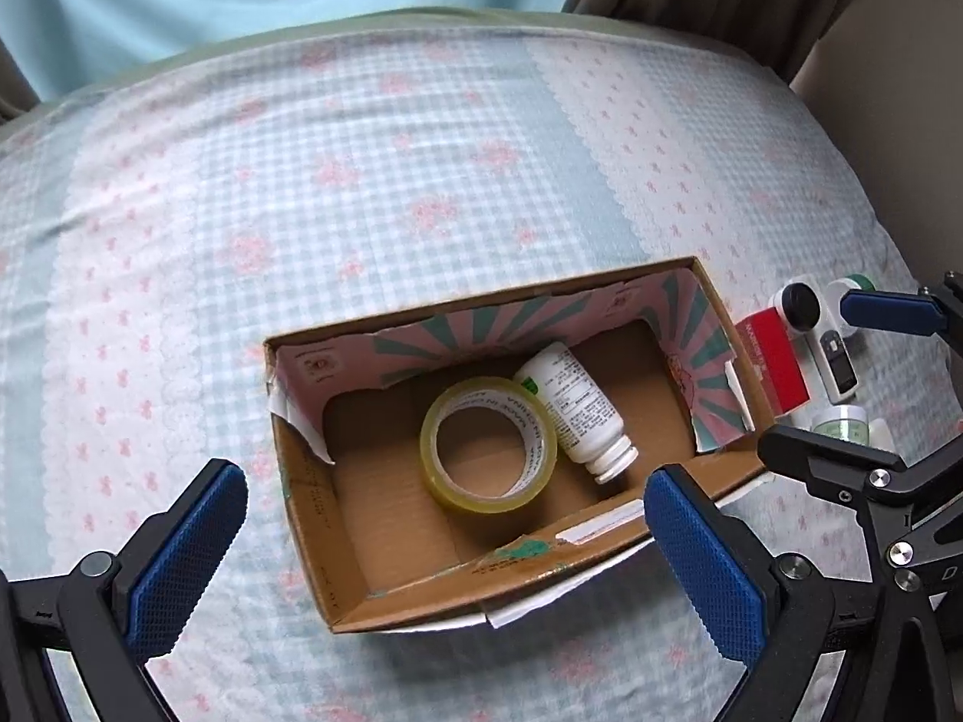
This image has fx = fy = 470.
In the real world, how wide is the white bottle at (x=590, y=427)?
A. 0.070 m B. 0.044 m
B
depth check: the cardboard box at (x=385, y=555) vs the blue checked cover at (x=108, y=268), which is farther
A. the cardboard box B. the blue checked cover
B
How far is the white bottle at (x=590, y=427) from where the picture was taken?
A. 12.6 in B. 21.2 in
A
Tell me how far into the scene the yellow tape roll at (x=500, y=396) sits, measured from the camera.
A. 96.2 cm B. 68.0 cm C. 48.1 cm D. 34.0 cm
D
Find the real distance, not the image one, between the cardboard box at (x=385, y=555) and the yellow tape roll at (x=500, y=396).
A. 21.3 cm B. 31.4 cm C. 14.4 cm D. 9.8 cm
C
